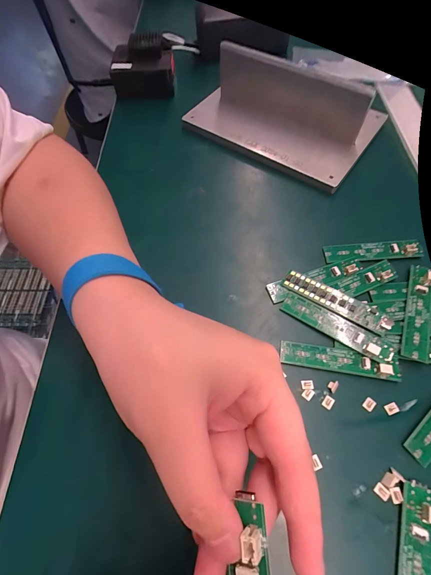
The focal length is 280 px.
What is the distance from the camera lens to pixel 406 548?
0.16 m

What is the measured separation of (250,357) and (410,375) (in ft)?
0.51

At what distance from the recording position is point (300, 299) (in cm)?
22.5

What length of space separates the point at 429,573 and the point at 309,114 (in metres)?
0.38

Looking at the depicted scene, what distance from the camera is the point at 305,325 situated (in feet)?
0.71

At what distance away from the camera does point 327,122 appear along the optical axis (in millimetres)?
291

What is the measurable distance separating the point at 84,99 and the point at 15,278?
0.56m

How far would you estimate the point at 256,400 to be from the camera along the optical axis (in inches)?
4.28

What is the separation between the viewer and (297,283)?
0.753ft

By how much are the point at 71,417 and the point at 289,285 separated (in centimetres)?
19.3

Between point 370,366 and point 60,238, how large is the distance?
9.50 inches

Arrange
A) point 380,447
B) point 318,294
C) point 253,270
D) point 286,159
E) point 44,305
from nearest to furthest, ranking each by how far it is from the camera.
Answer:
point 380,447 → point 318,294 → point 253,270 → point 286,159 → point 44,305

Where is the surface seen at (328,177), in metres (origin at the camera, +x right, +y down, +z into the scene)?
(0.112, -0.109, 0.278)

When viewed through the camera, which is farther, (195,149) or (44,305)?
(44,305)

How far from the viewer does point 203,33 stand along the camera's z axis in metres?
0.37

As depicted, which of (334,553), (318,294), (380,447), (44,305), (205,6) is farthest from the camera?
(44,305)

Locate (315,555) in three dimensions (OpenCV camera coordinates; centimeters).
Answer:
(3.5, 9.4, 9.8)

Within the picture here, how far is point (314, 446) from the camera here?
18.2cm

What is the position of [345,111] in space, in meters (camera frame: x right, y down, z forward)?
(0.128, -0.173, 0.275)

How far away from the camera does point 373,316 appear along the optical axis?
0.21 m

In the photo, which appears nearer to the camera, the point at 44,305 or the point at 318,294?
the point at 318,294

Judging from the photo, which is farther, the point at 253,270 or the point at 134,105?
the point at 134,105

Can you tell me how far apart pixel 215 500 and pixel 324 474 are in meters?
0.11
